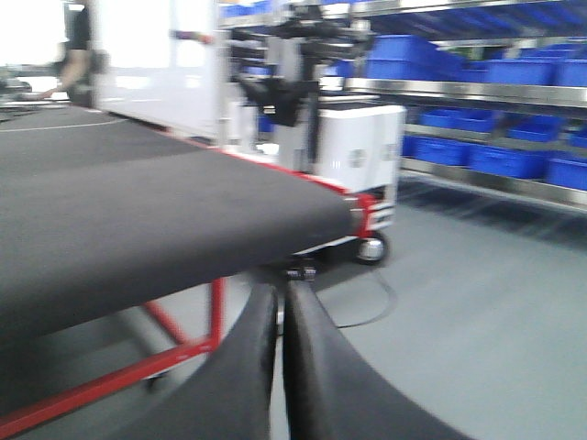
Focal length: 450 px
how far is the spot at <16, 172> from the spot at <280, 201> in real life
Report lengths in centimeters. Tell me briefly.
Somewhere around 62.7 cm.
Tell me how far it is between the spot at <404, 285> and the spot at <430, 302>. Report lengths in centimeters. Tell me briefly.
Around 17.8 cm, point to point.
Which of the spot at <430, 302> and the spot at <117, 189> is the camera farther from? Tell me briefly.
I'd go with the spot at <430, 302>.
